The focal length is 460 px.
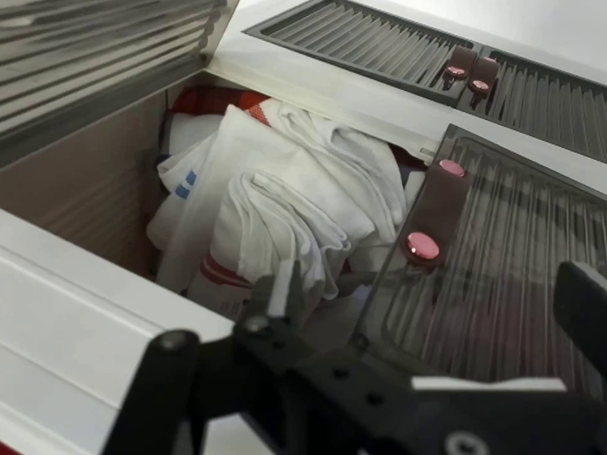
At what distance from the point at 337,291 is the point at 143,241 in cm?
19.1

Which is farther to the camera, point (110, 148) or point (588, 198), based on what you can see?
point (110, 148)

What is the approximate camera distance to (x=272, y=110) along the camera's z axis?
353 millimetres

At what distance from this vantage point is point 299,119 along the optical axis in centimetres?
33.7

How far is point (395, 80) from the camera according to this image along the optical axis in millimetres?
374

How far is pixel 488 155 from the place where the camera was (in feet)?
1.04

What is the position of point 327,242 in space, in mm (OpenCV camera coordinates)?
(18, 11, 329)

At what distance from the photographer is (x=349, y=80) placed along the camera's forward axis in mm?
367

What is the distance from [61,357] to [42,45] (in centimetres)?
13.3

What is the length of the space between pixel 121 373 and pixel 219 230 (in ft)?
0.67

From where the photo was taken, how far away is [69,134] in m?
0.27

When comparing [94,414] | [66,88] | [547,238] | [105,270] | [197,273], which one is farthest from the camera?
[197,273]

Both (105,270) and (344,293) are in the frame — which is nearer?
(105,270)

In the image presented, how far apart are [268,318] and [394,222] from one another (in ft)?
0.75

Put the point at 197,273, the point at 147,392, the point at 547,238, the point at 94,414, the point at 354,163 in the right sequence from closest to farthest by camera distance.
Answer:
the point at 147,392 → the point at 94,414 → the point at 547,238 → the point at 354,163 → the point at 197,273

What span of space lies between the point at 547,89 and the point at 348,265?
0.27 meters

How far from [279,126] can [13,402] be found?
25.3 centimetres

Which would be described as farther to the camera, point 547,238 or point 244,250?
point 244,250

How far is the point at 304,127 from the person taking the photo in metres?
0.34

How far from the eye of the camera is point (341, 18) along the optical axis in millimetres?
490

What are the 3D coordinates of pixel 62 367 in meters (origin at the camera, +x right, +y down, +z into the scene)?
(-0.074, 0.044, 0.150)

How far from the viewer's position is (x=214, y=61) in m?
0.36

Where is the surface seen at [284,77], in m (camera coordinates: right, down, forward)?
(-0.014, -0.114, 0.355)
